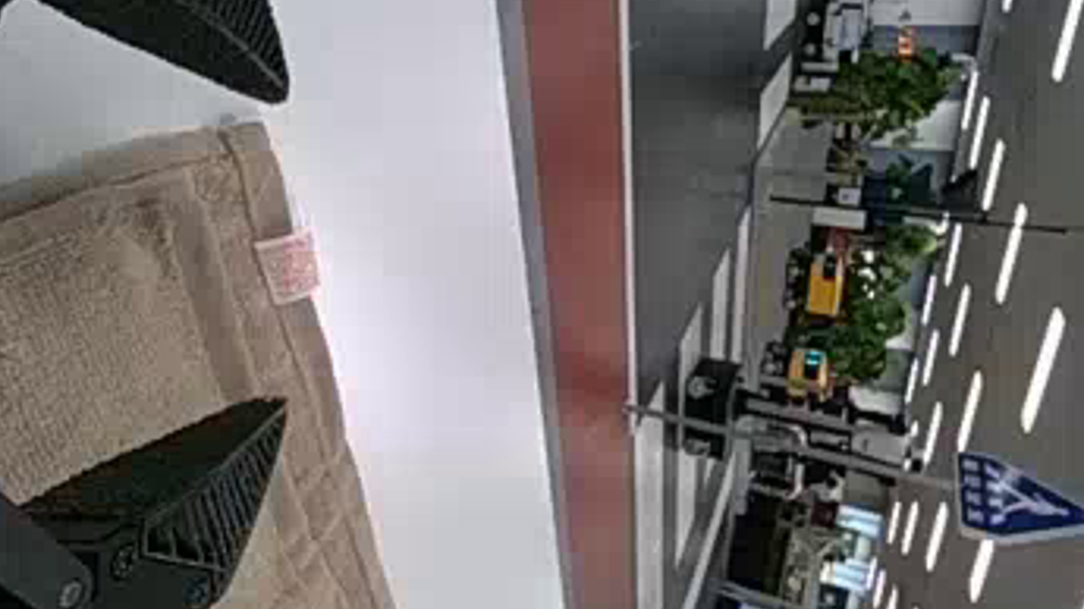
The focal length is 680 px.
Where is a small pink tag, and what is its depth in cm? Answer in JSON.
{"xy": [290, 265], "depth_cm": 25.4}
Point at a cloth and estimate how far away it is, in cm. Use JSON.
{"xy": [136, 334], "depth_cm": 21.0}
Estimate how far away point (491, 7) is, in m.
0.37
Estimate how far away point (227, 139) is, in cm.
22.9
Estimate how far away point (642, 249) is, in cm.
350.1
